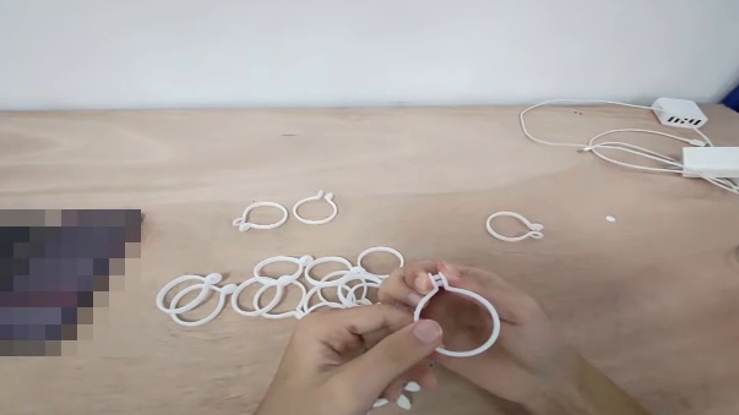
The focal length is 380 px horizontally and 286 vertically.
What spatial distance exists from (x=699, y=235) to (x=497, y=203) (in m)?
0.21

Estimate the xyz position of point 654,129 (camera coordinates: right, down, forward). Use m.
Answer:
(0.425, -0.156, 0.556)

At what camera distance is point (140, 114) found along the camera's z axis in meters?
0.56

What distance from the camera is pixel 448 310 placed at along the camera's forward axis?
0.26 m

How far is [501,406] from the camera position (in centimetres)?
28.4

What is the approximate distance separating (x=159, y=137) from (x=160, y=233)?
0.21 meters

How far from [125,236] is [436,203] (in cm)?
33.0

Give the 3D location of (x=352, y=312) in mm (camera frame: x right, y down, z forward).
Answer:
(-10, 75, 219)

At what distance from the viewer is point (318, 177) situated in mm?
457

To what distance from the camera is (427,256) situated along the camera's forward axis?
0.38 meters

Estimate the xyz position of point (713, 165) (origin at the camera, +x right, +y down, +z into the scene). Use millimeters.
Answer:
(420, -69, 464)

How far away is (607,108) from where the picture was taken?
602 mm

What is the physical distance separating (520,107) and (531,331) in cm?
49.8

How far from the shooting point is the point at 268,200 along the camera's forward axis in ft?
1.39

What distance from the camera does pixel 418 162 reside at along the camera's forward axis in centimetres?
48.1

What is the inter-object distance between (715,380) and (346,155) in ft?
1.41

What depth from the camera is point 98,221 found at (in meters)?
0.36
